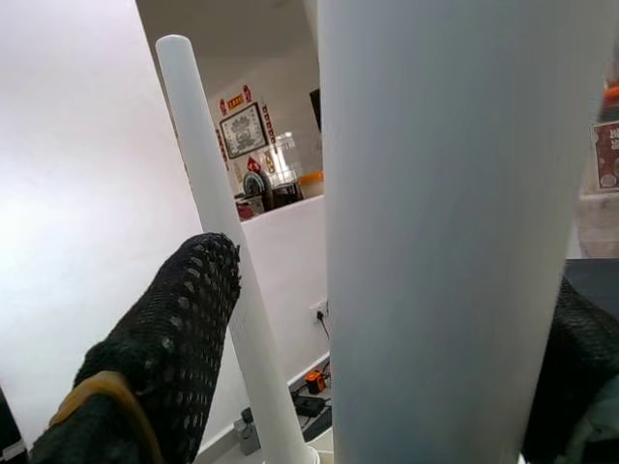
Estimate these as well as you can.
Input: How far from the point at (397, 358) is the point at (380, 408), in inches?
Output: 0.4 in
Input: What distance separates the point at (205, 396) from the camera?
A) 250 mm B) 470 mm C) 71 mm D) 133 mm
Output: C)
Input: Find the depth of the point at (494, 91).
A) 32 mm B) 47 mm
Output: B)
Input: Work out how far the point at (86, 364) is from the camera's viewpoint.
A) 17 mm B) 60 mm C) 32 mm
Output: B)
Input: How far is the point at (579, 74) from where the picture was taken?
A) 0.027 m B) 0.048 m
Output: B)
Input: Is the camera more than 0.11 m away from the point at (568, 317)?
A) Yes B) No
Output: B)
